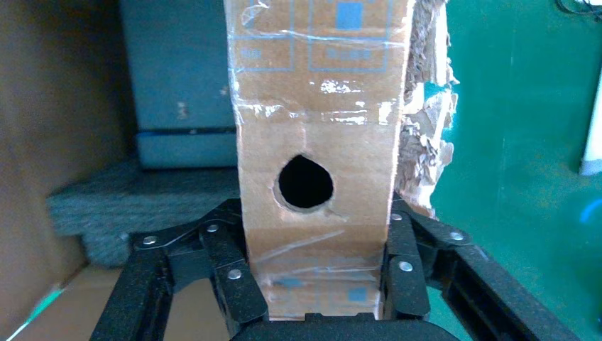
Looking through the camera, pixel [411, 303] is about 3.1 in away.
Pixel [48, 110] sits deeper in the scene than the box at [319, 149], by 8.3 in.
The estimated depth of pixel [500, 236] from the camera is 16.1 in.
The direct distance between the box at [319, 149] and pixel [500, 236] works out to 16.5 in.
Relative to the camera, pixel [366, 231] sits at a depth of 4.1 in.
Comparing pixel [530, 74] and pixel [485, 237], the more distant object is pixel [485, 237].
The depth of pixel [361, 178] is 3.8 in.
